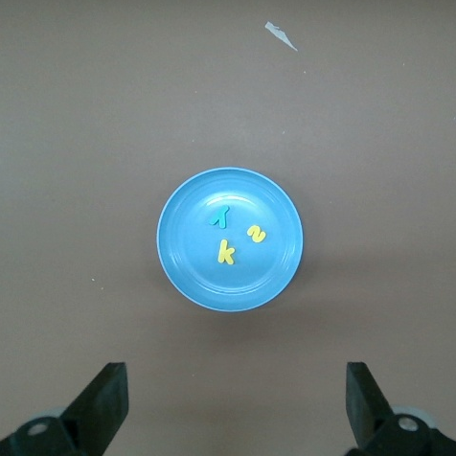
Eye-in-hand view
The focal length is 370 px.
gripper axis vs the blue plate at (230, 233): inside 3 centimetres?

No.

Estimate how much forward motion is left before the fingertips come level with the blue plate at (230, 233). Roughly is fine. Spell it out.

Thirty-six centimetres.

